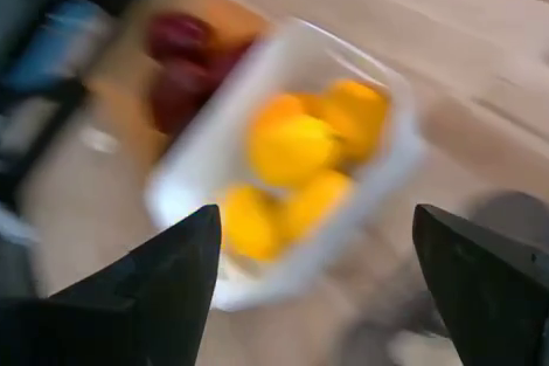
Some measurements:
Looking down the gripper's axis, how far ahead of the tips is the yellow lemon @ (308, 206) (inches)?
Only counting the approach direction, the yellow lemon @ (308, 206) is forward of the fingertip plane by 5.8 in.

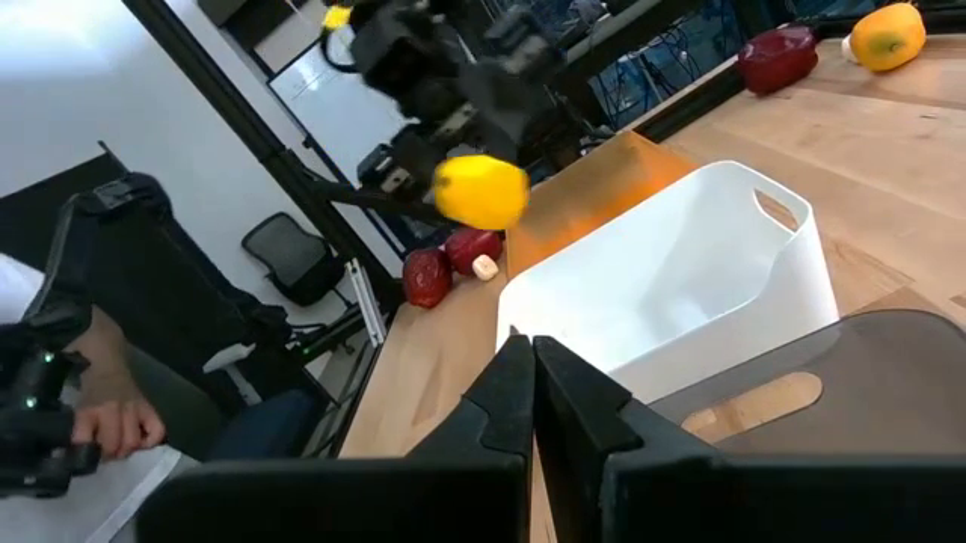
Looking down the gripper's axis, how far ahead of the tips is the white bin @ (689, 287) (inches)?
Only counting the approach direction, the white bin @ (689, 287) is forward of the fingertip plane by 10.4 in.

